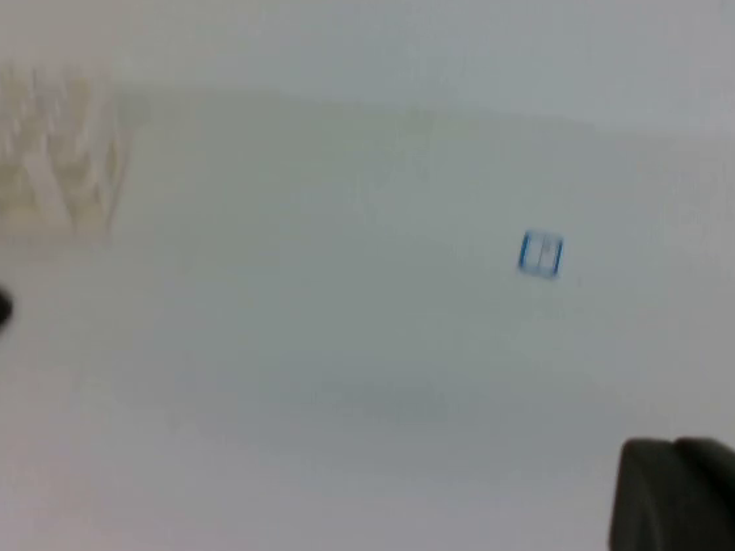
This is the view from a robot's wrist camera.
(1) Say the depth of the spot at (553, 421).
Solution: about 45.5 centimeters
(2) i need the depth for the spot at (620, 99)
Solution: about 62.4 centimeters
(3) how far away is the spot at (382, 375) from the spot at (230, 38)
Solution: about 30.0 centimeters
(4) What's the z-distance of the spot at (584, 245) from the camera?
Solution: about 56.1 centimeters
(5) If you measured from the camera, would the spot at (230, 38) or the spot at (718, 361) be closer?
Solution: the spot at (718, 361)
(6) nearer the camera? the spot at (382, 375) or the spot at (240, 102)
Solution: the spot at (382, 375)
